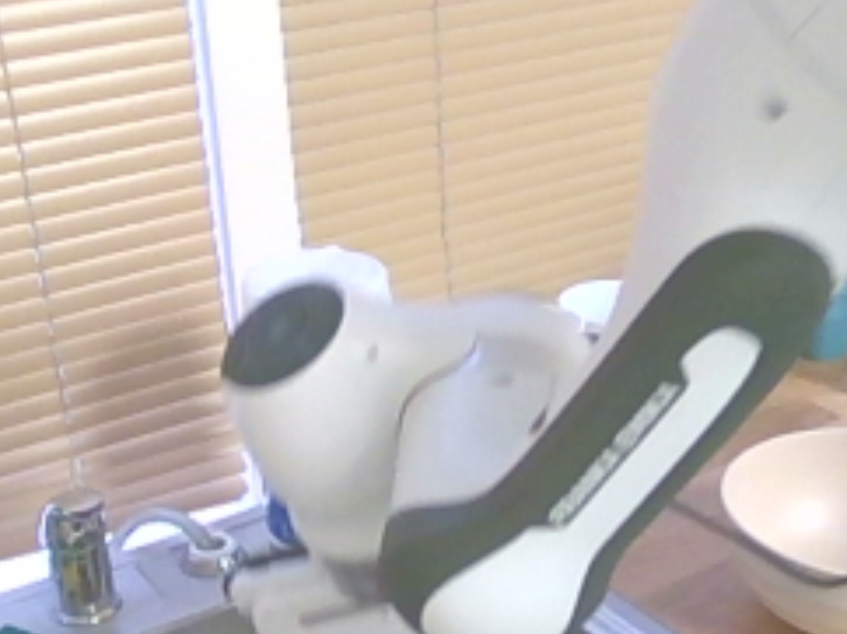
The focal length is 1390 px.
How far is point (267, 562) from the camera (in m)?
0.78
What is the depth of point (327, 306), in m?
0.65
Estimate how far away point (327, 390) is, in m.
0.64
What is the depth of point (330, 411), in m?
0.65
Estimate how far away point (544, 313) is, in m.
0.67
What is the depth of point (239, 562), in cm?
77.5
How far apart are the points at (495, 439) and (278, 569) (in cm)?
22.0
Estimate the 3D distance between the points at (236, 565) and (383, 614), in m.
0.09
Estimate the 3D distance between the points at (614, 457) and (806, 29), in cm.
17.5
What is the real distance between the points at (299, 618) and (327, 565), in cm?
7.7
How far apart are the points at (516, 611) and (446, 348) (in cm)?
12.9
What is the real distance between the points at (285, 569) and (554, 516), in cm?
26.3
